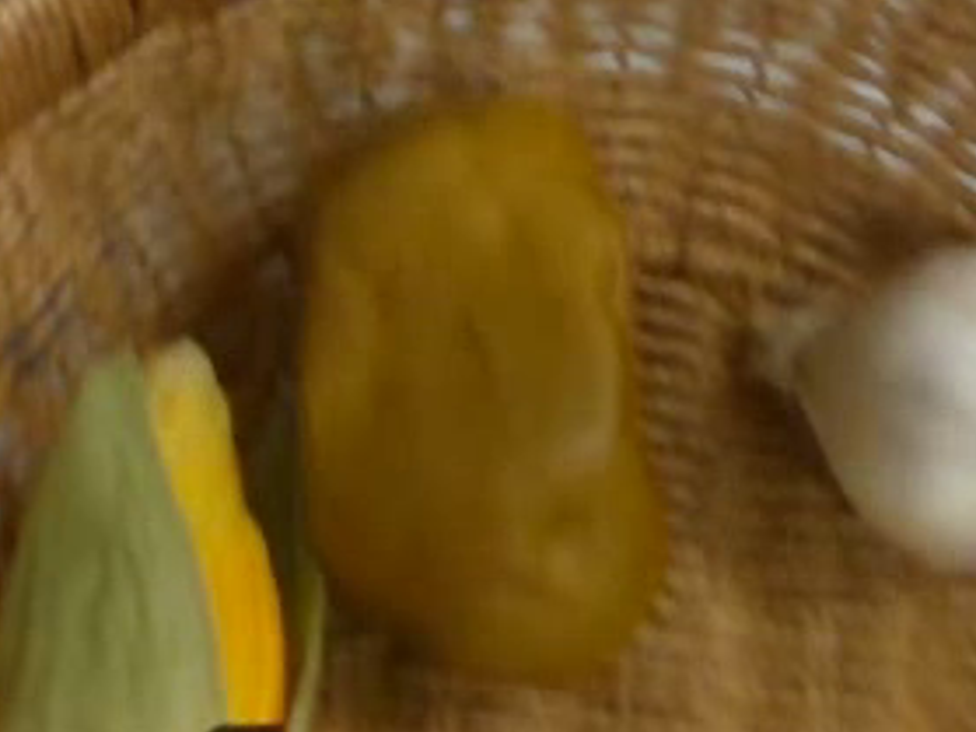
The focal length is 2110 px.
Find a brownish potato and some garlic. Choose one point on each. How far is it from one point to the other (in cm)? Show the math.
Brownish potato: at (474, 394), depth ≈ 30.4 cm
Garlic: at (963, 408), depth ≈ 31.5 cm
Gap across the image ≈ 7.3 cm
Depth gap = 31.5 − 30.4 = 1.1 cm
Straight-line distance = √(gap across the image² + depth gap²) = √(7.3² + 1.1²) = 7.4 cm
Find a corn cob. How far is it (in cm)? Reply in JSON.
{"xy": [120, 660], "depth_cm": 28.7}
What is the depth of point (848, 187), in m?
0.360
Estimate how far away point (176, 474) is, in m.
0.304
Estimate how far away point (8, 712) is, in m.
0.291
